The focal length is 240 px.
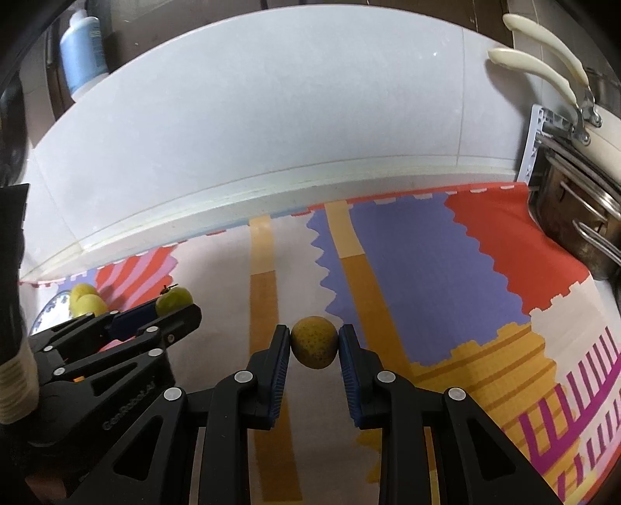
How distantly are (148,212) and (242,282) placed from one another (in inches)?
6.73

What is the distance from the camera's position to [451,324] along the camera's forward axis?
0.164 metres

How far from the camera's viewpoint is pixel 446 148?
0.801 feet

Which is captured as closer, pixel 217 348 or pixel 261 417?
pixel 261 417

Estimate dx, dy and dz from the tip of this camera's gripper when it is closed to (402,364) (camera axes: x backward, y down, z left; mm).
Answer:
(-21, 31, -61)

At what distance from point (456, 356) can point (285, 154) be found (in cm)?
24.8

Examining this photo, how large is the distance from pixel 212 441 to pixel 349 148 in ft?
0.886

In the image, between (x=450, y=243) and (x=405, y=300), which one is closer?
(x=405, y=300)

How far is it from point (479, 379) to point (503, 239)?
179 mm

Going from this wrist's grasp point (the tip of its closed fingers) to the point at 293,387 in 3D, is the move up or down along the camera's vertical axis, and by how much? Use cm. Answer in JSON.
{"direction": "down", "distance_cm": 4.6}

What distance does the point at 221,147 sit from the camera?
0.217m

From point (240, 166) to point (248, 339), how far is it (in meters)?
0.179

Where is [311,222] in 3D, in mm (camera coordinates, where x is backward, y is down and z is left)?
(-262, -50, 3)

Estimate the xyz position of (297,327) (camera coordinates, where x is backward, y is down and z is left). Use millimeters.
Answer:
(-119, 31, 8)

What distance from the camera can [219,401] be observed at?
0.062 meters

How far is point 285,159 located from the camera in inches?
9.45

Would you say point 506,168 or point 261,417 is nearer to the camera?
point 261,417

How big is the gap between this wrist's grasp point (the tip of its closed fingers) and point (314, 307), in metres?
0.065

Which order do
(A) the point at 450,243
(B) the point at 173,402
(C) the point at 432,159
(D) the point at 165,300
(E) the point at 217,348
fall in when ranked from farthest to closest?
(C) the point at 432,159 > (A) the point at 450,243 > (E) the point at 217,348 > (D) the point at 165,300 > (B) the point at 173,402

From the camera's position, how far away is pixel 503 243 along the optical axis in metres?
0.213

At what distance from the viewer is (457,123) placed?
0.218m

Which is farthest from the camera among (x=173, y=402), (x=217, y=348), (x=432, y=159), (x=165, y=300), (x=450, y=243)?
(x=432, y=159)

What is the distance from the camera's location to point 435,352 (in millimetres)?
151

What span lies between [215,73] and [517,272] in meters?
0.363

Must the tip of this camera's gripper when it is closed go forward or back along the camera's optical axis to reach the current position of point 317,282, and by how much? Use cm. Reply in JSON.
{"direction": "forward", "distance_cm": 8.2}

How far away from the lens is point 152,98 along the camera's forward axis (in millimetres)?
156

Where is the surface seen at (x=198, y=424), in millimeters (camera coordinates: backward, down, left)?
(-61, 53, 39)
